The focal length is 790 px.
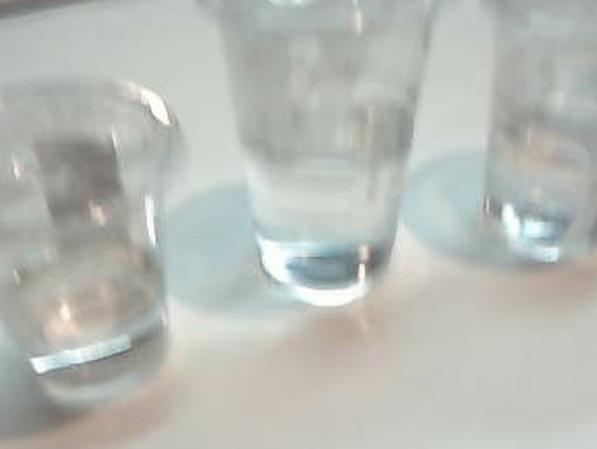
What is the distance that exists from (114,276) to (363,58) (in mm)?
117

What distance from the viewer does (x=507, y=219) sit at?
382mm

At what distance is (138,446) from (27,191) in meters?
0.106

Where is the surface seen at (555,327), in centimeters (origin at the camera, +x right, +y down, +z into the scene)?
(11.2, 4.5, 34.7)

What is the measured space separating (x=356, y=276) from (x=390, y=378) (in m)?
0.052

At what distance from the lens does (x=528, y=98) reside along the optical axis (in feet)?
1.095

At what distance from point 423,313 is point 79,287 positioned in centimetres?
15.6

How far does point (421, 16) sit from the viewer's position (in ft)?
0.935

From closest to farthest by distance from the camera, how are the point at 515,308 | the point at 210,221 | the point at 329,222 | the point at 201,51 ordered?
the point at 329,222 → the point at 515,308 → the point at 210,221 → the point at 201,51

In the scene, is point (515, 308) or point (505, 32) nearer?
point (505, 32)

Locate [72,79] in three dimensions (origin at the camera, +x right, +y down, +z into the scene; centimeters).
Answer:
(-15.0, -9.6, 53.3)

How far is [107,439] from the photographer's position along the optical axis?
304 millimetres

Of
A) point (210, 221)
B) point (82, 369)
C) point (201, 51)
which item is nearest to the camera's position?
point (82, 369)

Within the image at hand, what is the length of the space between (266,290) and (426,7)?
5.83 inches

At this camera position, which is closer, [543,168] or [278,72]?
[278,72]

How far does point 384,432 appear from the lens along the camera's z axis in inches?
12.00

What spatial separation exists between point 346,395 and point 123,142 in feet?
0.437

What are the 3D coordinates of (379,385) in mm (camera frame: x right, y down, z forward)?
(34, 66, 323)

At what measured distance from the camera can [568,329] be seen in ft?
1.134

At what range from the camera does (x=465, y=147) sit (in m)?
0.458

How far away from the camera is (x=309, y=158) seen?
308 millimetres

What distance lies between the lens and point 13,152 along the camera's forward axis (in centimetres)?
28.6

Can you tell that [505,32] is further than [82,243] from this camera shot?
Yes
